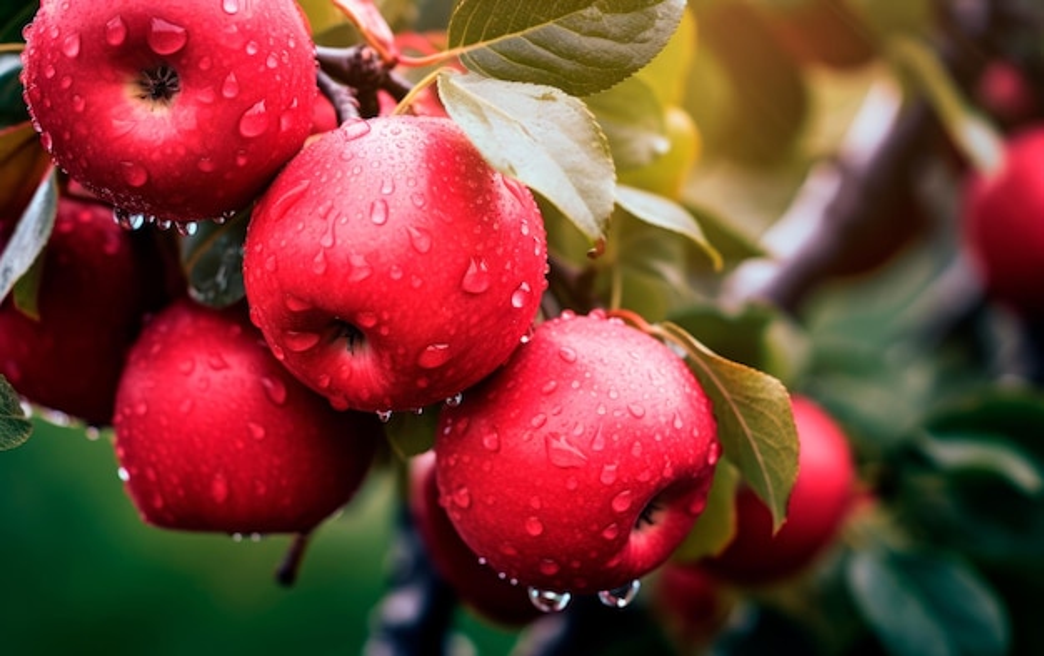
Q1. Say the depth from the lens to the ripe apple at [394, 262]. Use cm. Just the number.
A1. 41

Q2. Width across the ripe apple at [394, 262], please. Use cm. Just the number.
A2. 7

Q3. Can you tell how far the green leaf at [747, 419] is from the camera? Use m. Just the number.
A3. 0.47

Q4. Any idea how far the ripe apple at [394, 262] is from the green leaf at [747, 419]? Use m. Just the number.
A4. 0.12

